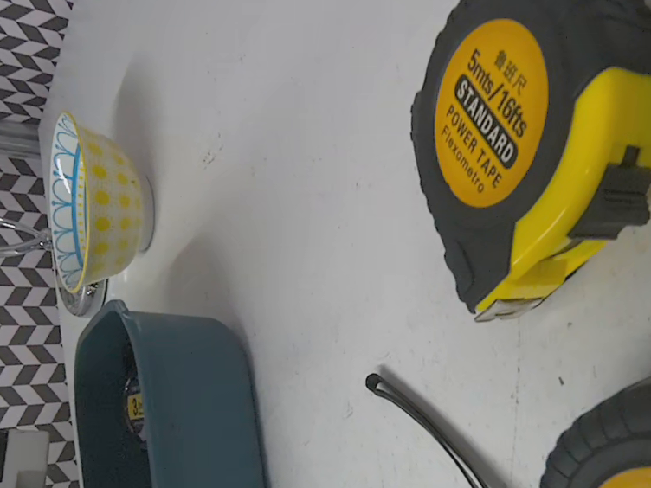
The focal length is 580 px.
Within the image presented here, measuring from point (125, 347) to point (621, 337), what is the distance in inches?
12.94

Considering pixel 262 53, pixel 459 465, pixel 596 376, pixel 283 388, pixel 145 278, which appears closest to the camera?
pixel 596 376

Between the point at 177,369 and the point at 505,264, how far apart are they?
0.194 m

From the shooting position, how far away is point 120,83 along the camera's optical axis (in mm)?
502

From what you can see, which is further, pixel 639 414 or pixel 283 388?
pixel 283 388

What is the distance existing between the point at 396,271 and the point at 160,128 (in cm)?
25.8

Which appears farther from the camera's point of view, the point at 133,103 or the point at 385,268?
the point at 133,103

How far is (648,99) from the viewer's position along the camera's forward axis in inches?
5.10

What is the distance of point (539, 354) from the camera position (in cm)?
16.9

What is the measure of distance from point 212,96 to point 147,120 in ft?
0.347

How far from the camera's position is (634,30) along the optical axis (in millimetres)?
130

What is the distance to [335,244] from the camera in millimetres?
257

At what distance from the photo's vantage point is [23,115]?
79.8cm

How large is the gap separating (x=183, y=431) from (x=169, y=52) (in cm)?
24.3

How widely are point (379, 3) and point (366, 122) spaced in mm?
40

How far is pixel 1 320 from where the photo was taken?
727mm

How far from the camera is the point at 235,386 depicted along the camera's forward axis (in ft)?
1.000

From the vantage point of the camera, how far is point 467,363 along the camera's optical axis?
0.628ft

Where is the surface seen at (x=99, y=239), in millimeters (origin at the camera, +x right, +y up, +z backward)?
(-152, -1, -408)

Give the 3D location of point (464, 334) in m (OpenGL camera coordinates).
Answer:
(0.048, -0.030, -0.194)

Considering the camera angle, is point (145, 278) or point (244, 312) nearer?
point (244, 312)

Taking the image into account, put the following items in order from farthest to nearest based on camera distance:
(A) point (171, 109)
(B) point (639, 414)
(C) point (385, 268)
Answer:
(A) point (171, 109) > (C) point (385, 268) > (B) point (639, 414)

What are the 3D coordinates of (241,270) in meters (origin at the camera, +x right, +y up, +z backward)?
(-0.045, -0.016, -0.325)
